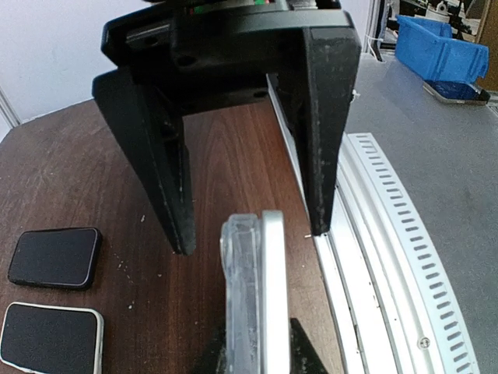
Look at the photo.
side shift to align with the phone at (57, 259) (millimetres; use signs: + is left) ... 232
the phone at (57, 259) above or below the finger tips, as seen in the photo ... above
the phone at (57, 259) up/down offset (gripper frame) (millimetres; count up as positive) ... -79
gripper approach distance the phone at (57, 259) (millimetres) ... 122
